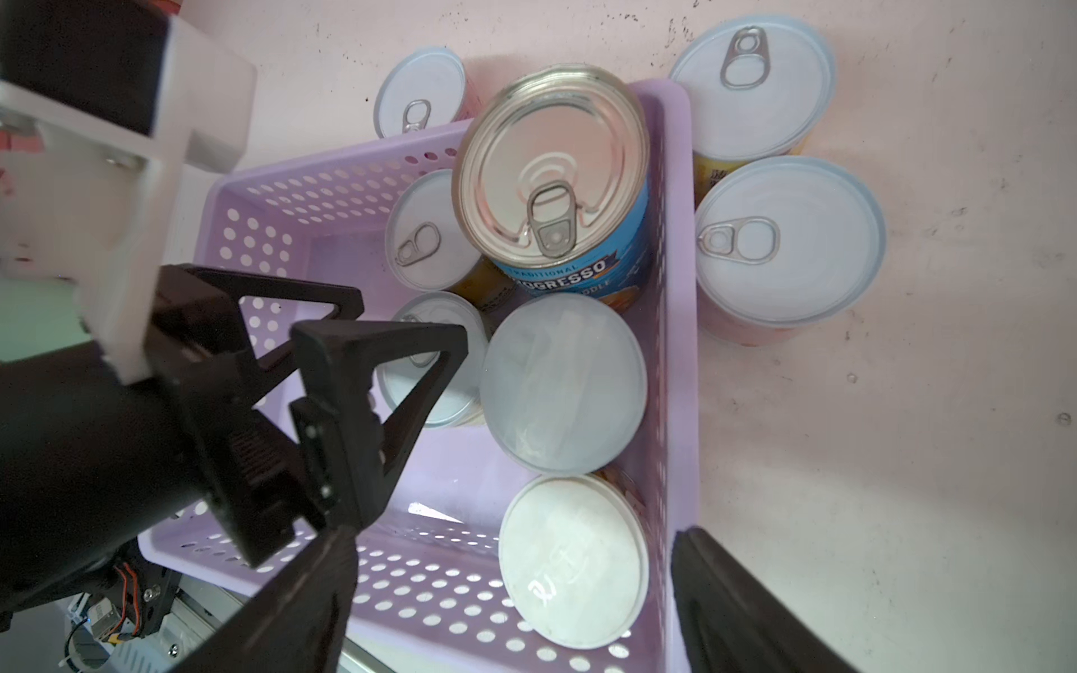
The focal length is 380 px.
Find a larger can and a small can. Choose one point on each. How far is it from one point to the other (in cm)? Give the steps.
Larger can: at (753, 73), depth ≈ 19.1 cm
Small can: at (555, 148), depth ≈ 16.6 cm
Offset in the image plane ≈ 11.4 cm
Depth offset = 19.1 - 16.6 = 2.5 cm
Distance = √(offset in the image plane² + depth offset²) = √(11.4² + 2.5²) = 11.7 cm
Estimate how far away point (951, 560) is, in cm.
17.8
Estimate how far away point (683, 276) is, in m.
0.164
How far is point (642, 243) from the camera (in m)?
0.182
